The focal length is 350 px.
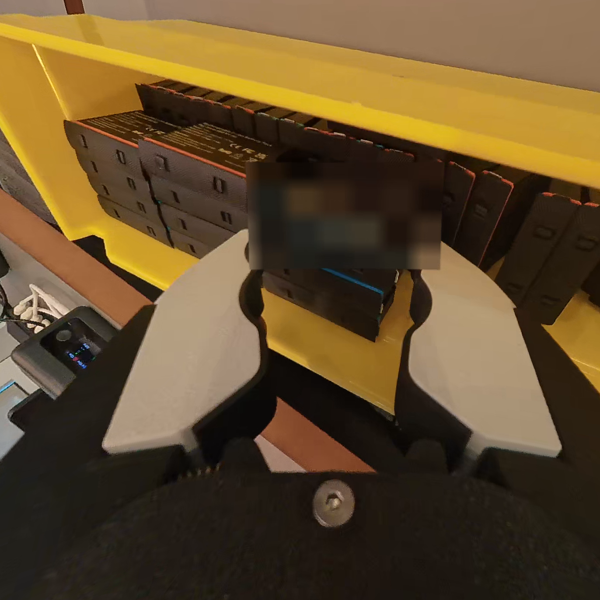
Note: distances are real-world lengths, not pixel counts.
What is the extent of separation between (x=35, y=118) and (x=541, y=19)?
0.214 meters

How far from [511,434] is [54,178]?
8.58 inches

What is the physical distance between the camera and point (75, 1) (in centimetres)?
23.0

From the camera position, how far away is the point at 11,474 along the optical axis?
64mm

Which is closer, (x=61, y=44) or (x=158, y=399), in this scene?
(x=158, y=399)

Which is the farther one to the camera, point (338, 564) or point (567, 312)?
point (567, 312)

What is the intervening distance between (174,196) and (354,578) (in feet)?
0.494

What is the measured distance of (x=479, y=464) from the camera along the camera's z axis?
63 millimetres

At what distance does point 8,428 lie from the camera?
339.5cm

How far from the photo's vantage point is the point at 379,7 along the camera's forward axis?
132 millimetres

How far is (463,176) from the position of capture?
4.68 inches

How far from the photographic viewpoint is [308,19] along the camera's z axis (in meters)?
0.152

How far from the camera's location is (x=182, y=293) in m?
0.097

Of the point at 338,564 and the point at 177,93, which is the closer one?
the point at 338,564

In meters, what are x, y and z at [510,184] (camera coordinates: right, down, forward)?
(0.074, -0.040, 0.111)

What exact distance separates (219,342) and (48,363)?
27.8 centimetres

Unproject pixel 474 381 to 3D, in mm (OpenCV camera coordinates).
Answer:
(36, 16, 70)
